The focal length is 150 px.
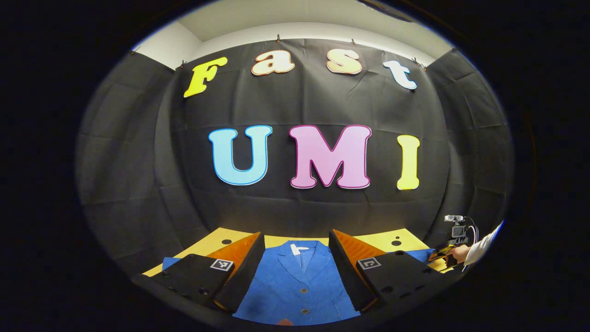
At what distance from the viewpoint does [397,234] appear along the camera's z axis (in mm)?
585

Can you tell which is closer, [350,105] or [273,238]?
[350,105]

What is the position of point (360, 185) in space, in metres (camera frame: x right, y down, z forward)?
(0.294, 0.082, 0.613)

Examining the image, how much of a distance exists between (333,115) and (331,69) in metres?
0.312

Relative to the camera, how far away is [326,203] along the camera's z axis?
2.157 feet

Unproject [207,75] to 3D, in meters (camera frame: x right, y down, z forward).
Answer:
(-0.544, -0.660, 0.616)

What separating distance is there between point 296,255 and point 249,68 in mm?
1109

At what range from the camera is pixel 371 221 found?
0.643m

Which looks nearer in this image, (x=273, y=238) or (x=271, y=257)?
(x=271, y=257)

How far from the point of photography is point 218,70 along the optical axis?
2.029 feet

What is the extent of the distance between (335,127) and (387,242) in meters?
0.681

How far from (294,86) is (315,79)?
0.115 meters

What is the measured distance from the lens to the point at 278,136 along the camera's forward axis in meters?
0.648

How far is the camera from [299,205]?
26.77 inches

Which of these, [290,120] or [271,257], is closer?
[271,257]

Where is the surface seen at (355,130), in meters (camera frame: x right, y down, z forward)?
(0.263, -0.193, 0.590)

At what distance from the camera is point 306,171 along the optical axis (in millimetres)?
643

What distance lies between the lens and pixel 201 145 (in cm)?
68.0

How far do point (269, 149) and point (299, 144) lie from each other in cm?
14.0

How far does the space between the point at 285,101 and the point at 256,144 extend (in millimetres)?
269

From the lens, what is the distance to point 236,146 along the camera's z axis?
2.197 ft
